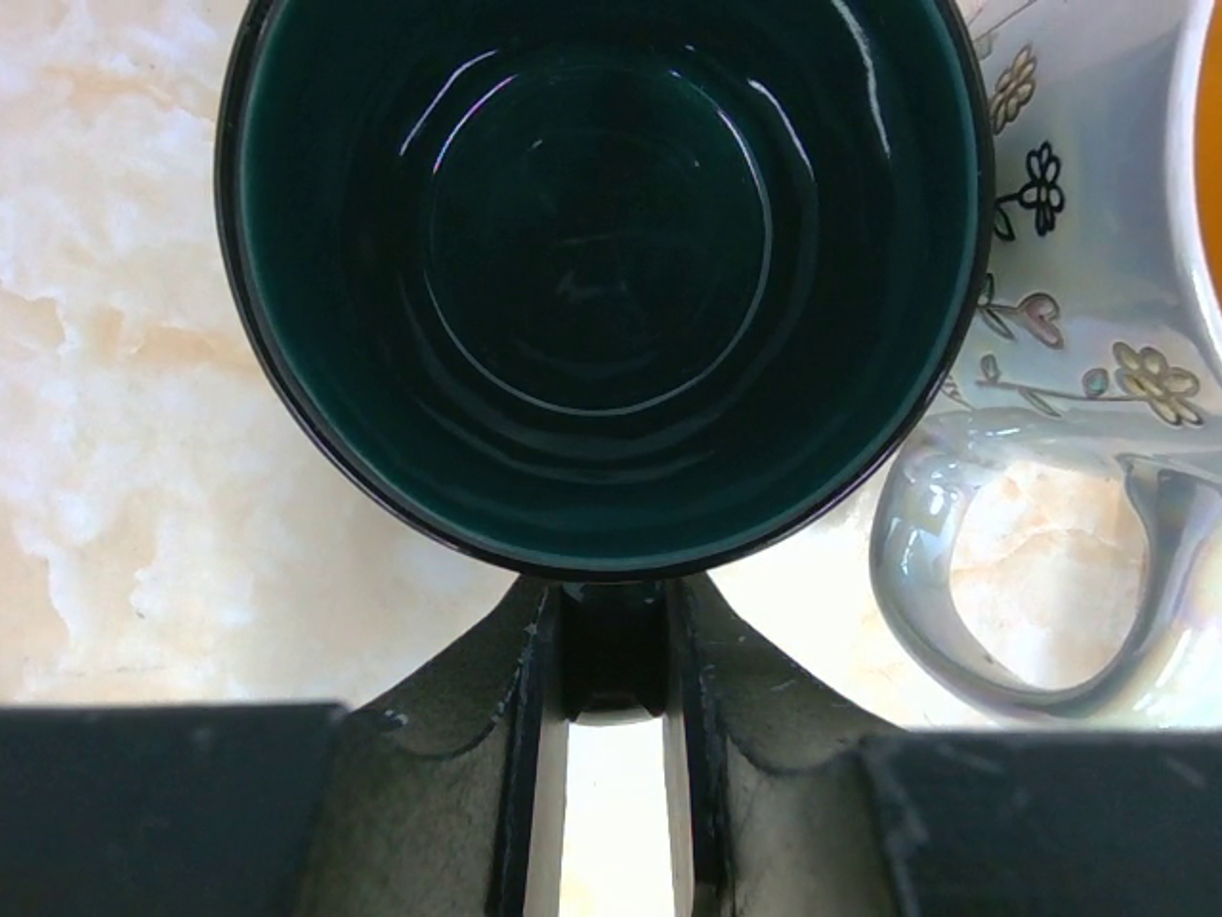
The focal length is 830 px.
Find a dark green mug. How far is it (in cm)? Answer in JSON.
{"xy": [606, 224], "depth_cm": 13.0}
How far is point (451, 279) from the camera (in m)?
0.12
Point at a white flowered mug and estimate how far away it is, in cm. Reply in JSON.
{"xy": [1100, 383], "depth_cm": 9.9}
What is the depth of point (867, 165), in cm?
11.3
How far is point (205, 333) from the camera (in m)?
0.18
